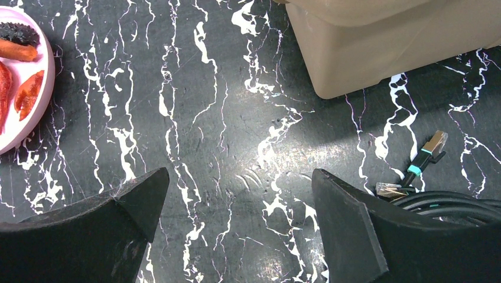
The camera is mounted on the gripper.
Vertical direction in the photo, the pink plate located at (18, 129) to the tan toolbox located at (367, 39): up.
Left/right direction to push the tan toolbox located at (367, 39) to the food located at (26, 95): left.
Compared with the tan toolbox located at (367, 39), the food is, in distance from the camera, farther.
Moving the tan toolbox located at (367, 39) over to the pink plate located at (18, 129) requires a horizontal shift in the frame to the left.
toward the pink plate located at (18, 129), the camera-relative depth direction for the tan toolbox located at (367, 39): farther
